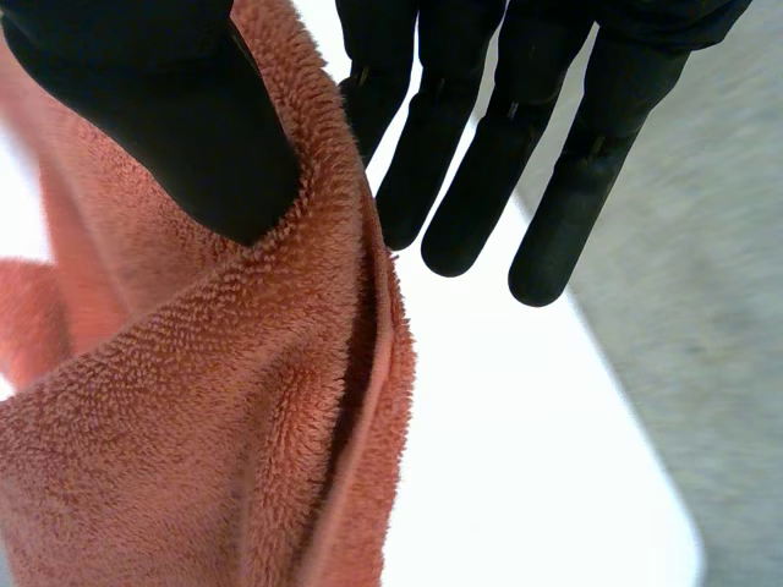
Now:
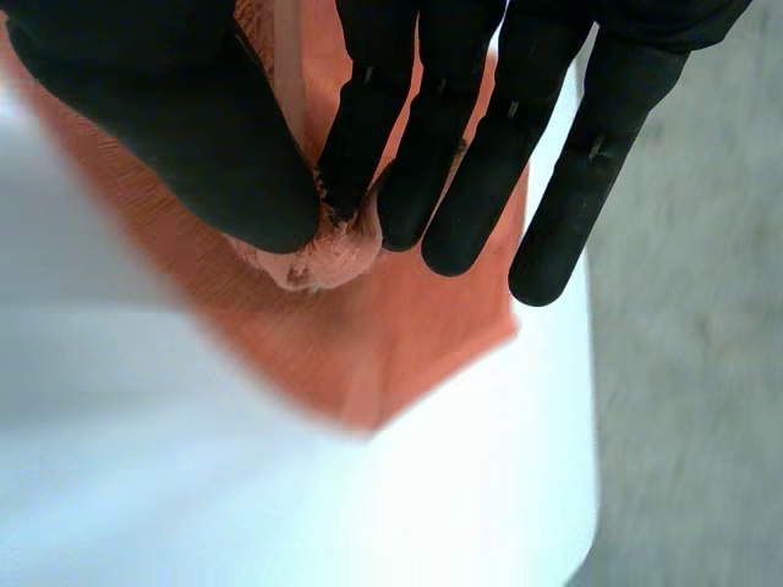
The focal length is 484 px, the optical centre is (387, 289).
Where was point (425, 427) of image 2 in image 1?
[525, 528]
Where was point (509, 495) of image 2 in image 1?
[609, 548]
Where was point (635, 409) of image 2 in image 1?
[679, 430]
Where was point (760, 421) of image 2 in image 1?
[774, 407]
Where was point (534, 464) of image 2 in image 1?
[617, 513]
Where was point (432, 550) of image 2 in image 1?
out of view
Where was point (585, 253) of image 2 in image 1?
[584, 323]
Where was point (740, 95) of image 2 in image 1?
[637, 180]
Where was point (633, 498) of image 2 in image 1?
[715, 503]
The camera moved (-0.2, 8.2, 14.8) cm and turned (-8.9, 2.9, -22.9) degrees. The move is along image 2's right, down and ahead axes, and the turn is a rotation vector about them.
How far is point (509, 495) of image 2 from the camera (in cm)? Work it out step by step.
In image 1: (609, 548)
Lens distortion: small
Without the rotation = (609, 548) rotated by (8.9, -2.9, 22.9) degrees = (473, 510)
Shift in x = 473 - 509 = -36 px
Pixels from centre = 473 - 387 = 86 px
Depth = (focal length * move right - pixels from centre * move ahead) / shift = (484 * (-0.2) - 86 * 14.8) / (-36) = (-96.8 - 1272.8) / (-36) = -1369.6 / (-36) = 38.0 cm
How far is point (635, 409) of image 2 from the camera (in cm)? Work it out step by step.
In image 1: (679, 430)
Lens distortion: small
Without the rotation = (679, 430) rotated by (8.9, -2.9, 22.9) degrees = (577, 440)
Shift in x = 577 - 635 = -58 px
Pixels from centre = 577 - 387 = 190 px
Depth = (focal length * move right - pixels from centre * move ahead) / shift = (484 * (-0.2) - 190 * 14.8) / (-58) = (-96.8 - 2812) / (-58) = -2908.8 / (-58) = 50.2 cm
